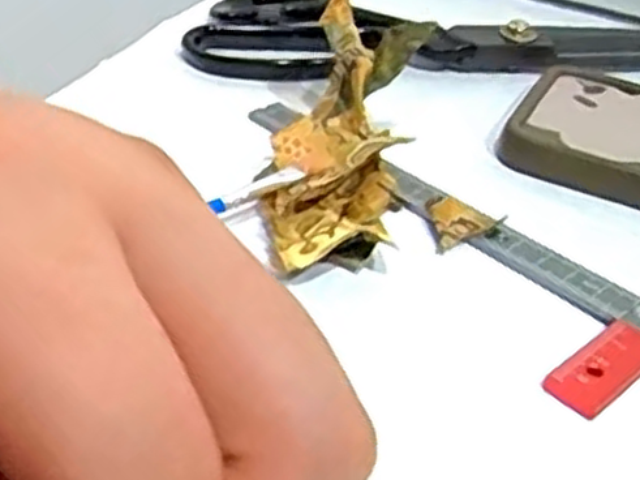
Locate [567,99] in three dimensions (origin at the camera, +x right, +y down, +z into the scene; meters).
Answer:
(0.095, -0.054, 0.365)

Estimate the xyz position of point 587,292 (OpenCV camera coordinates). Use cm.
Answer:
(7.6, 1.5, 27.0)

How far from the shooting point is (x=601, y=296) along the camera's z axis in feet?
0.884

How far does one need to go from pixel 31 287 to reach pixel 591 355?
6.81 inches

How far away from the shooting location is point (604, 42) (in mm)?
404

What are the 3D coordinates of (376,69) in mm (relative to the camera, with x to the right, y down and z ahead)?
(19, -57, 317)

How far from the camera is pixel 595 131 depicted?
34.3 centimetres

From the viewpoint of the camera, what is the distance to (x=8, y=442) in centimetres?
10.7

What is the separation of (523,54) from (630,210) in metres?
0.110

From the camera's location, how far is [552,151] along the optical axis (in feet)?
1.084

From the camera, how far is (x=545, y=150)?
33.1 centimetres

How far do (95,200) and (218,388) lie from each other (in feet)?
0.096

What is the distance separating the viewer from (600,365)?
0.799 ft

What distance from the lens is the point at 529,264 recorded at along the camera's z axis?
0.281 metres

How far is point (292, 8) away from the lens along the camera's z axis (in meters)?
0.408
